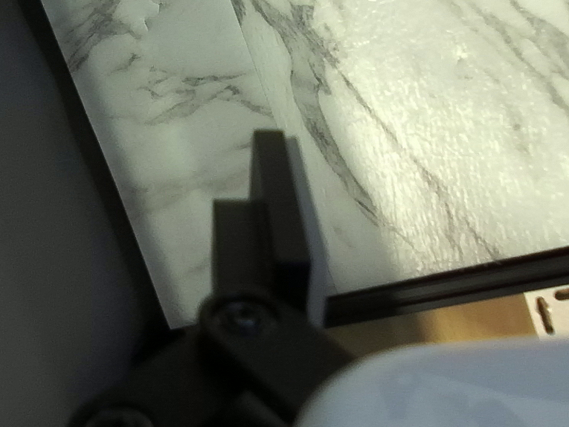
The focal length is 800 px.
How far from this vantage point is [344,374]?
0.08 m

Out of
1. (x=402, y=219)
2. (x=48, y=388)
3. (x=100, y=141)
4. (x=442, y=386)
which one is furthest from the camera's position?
(x=100, y=141)

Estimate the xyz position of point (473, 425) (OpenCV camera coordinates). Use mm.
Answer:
(16, 18, 74)

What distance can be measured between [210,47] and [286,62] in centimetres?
6.2

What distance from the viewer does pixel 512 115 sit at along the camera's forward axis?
587 mm

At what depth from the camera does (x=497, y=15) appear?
1.859 feet

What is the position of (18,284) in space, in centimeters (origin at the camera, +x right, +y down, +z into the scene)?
(-19.6, 5.3, 57.6)

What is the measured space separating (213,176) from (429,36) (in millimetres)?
203

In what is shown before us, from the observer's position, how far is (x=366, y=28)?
59.0 cm

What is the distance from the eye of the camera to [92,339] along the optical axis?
0.64m

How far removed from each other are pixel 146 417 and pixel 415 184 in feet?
1.77

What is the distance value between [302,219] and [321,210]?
528 mm

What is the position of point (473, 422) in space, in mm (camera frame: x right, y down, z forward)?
(16, 18, 74)

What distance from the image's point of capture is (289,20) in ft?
1.97

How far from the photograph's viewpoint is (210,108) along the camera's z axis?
64.0 centimetres

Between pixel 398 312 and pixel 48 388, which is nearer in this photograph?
pixel 48 388

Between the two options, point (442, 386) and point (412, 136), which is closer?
point (442, 386)

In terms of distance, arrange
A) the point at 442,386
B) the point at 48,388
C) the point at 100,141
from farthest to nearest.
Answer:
the point at 100,141 > the point at 48,388 > the point at 442,386

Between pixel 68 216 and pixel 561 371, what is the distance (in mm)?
602

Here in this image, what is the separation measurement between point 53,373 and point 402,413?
0.56 m

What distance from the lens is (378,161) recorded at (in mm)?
622

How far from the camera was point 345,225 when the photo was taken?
2.115ft

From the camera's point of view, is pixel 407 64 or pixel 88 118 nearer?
pixel 407 64
